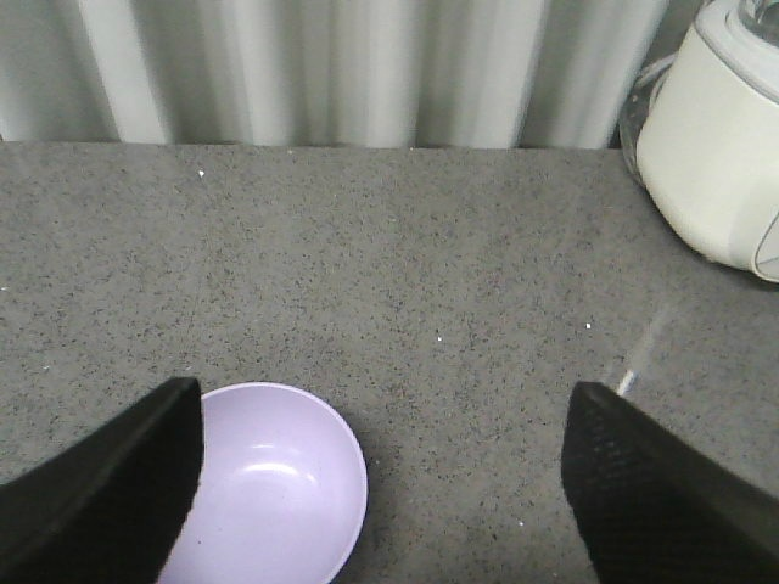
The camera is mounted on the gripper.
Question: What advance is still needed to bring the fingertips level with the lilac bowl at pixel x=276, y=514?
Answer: 19 centimetres or so.

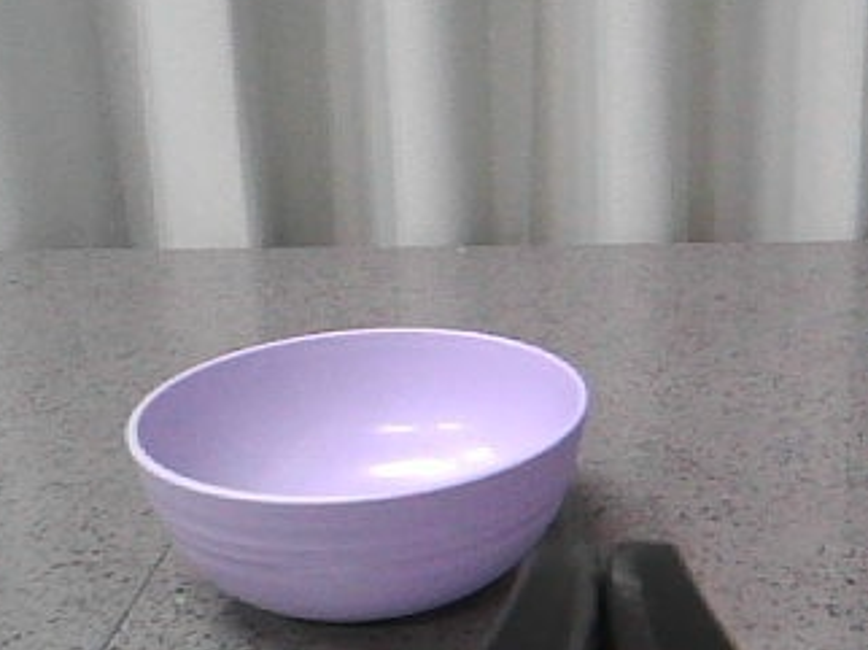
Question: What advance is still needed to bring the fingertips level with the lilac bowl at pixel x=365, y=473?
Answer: 30 centimetres or so.

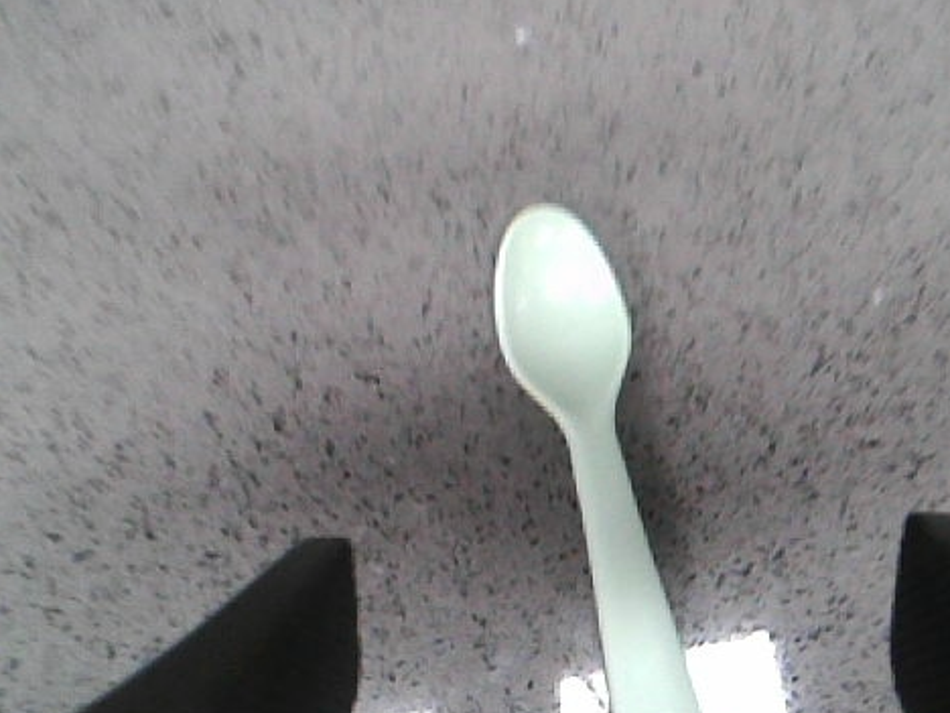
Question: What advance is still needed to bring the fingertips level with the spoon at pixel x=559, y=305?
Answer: 14 centimetres or so.

